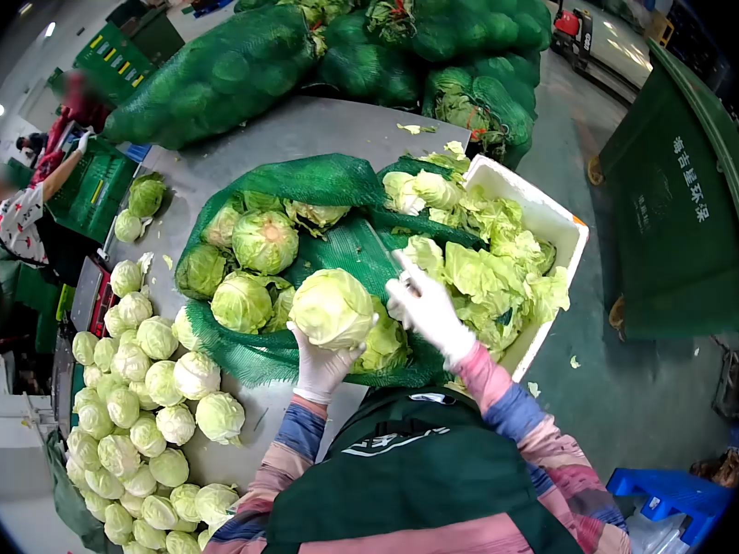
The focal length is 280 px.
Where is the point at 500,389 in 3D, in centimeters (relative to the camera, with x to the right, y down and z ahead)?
(17.5, 14.9, 32.8)

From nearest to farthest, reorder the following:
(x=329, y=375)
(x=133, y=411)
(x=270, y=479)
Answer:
1. (x=270, y=479)
2. (x=329, y=375)
3. (x=133, y=411)

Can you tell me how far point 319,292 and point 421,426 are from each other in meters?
0.230

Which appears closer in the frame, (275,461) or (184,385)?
(275,461)

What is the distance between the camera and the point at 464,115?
2.325ft

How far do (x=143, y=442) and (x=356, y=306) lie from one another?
700 mm

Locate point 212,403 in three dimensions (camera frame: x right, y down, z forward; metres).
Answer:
(-0.355, 0.287, 0.524)

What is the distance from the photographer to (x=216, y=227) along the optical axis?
60.5 centimetres

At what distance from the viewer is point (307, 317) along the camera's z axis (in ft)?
1.198

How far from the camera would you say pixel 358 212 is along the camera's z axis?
0.651m

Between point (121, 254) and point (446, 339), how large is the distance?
3.940 feet

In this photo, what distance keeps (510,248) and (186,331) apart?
77.8 cm

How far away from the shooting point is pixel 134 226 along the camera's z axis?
2.480 feet

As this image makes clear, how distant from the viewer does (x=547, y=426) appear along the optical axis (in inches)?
11.19

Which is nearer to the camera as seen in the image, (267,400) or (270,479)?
(270,479)

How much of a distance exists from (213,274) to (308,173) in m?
0.319

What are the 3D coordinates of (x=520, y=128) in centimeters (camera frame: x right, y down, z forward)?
(47.2, -46.0, 70.0)

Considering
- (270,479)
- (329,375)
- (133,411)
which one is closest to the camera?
(270,479)

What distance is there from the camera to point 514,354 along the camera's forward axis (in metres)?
0.714

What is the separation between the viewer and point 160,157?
90.7 cm

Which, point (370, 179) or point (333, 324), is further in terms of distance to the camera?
point (370, 179)

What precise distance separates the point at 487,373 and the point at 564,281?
0.530 m

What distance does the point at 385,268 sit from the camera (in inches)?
24.93
